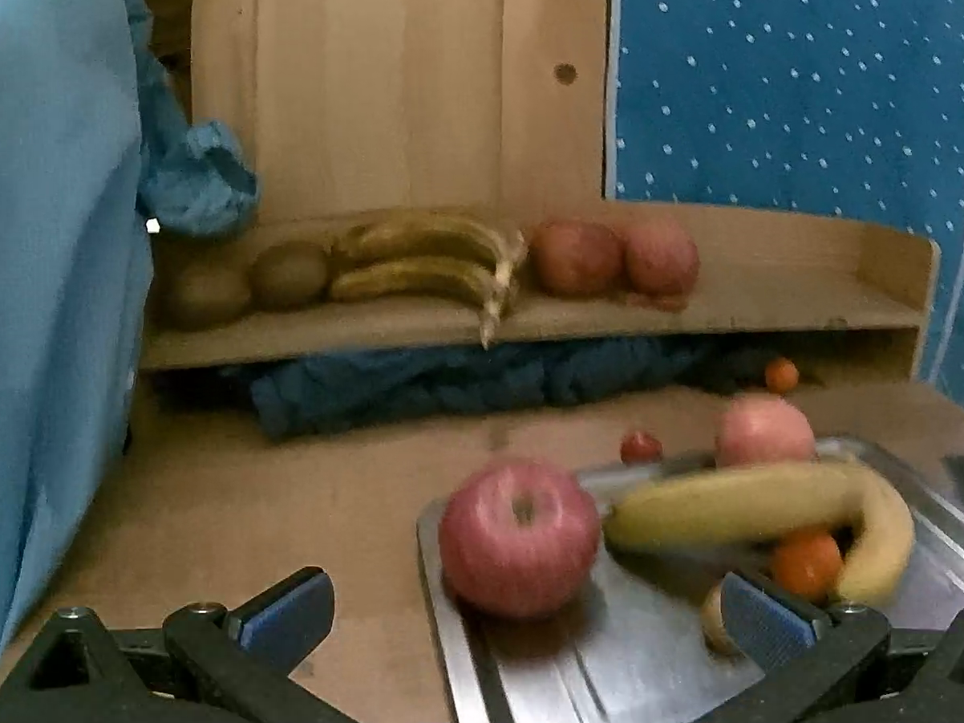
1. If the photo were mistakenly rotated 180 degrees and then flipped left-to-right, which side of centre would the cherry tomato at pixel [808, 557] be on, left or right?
right
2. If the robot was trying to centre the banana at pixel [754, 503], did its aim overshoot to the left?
yes
